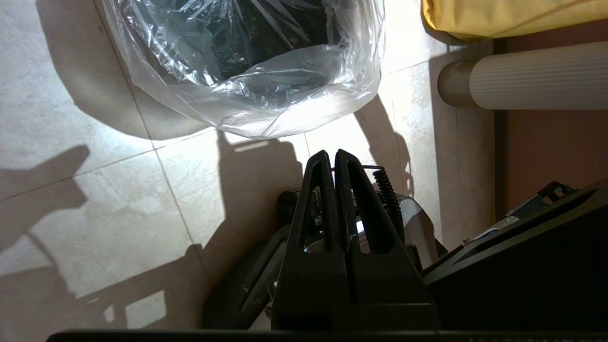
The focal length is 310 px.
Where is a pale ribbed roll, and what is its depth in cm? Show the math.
Location: (549, 79)
Opposite edges: (538, 50), (538, 109)
Size in the image = 109 - 50 = 59 px
Actual size ≈ 14.4 cm
Depth = focal length · actual size / size in the image = 310 · 14.4 / 59 = 75.7 cm
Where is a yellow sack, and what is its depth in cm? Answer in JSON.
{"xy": [469, 18], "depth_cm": 78.0}
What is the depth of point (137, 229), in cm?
53.7
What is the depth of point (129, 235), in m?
0.532
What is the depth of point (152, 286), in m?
0.566
